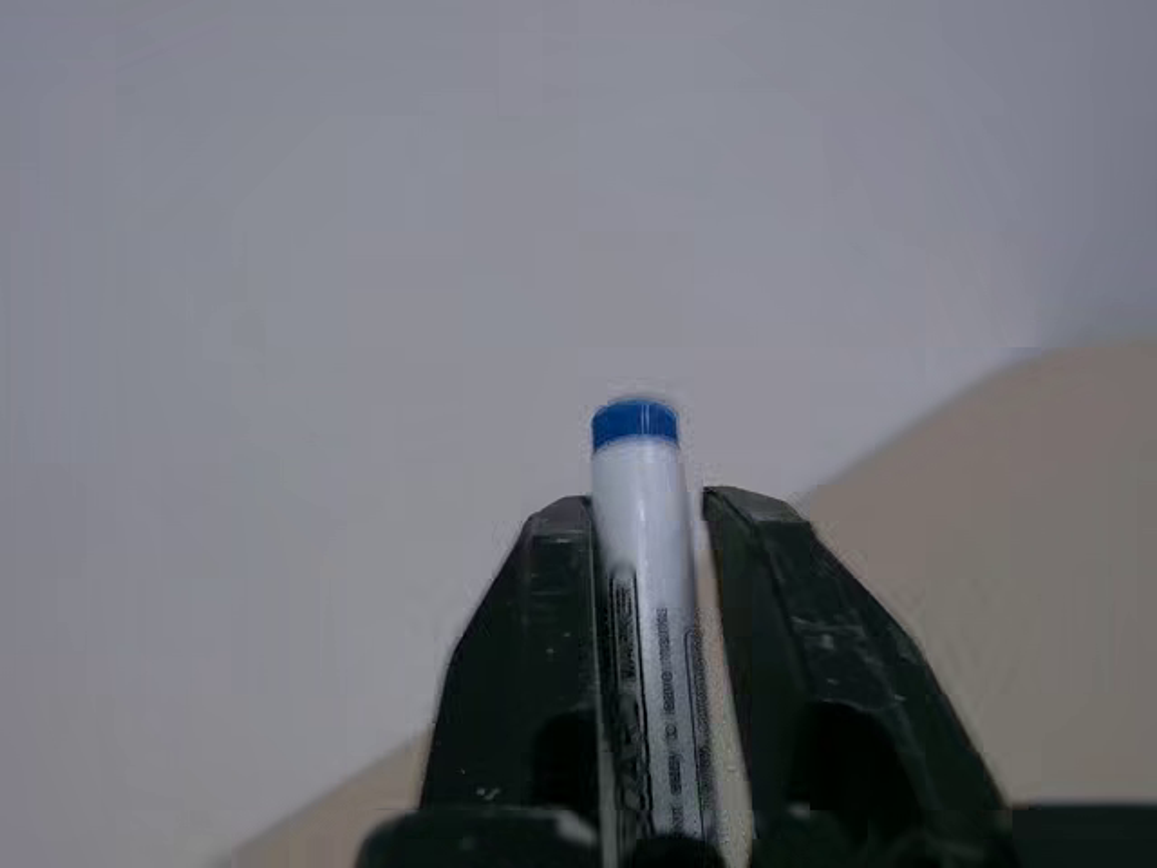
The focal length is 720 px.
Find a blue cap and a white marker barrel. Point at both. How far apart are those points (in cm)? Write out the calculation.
Blue cap: pixel (633, 416), depth ~ 10.0 cm
White marker barrel: pixel (660, 736), depth ~ 8.1 cm
Offset across the image ~ 3.7 cm
Depth offset = 10.0 - 8.1 = 1.9 cm
Total distance = sqrt(offset across the image**2 + depth offset**2) = sqrt(3.7**2 + 1.9**2) = 4.2 cm
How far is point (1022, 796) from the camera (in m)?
0.279
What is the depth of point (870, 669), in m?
0.063
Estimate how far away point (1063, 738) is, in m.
0.295
